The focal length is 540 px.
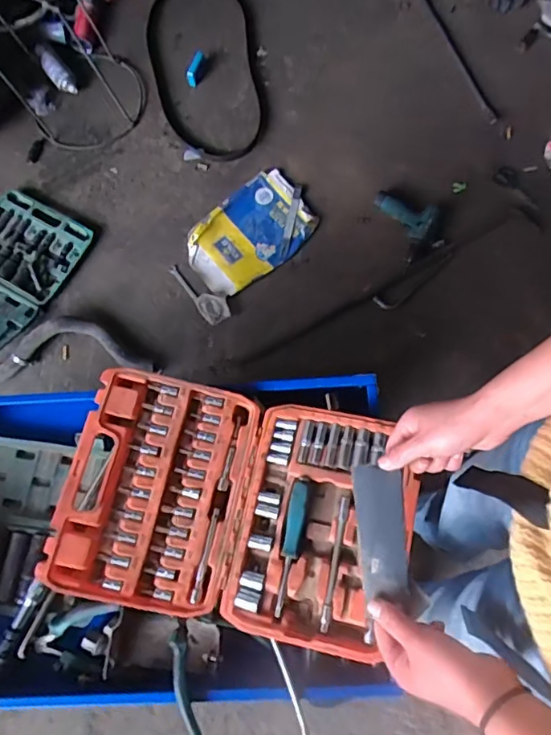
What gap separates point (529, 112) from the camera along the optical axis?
1529 mm

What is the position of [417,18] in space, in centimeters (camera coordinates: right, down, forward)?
(40.1, -98.8, 145.9)

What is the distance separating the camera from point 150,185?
1.45 m

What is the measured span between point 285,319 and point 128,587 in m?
0.89

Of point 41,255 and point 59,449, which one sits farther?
point 41,255

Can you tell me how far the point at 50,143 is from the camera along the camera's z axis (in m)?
1.44

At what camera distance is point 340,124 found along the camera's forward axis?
4.867 ft

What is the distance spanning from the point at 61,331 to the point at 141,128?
0.58 m

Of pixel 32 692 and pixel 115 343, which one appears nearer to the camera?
pixel 32 692

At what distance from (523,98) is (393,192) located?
0.53 meters

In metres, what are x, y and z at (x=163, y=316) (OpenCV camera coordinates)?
(-0.284, -0.132, 1.387)

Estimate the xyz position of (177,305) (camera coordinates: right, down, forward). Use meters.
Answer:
(-0.250, -0.159, 1.387)

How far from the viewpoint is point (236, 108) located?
4.699 feet

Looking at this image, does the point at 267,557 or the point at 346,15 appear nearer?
the point at 267,557

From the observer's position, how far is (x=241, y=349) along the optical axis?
4.460 ft

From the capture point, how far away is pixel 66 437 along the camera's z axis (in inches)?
28.20

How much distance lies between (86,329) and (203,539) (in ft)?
2.90

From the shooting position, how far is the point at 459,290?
1.42 meters

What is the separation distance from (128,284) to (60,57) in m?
0.63

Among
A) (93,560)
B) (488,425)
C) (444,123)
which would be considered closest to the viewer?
(488,425)

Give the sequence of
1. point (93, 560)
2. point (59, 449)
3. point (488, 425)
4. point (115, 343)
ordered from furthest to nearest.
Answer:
point (115, 343) → point (59, 449) → point (93, 560) → point (488, 425)

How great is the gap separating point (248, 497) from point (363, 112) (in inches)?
49.28

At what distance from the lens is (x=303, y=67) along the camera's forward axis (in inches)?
57.60
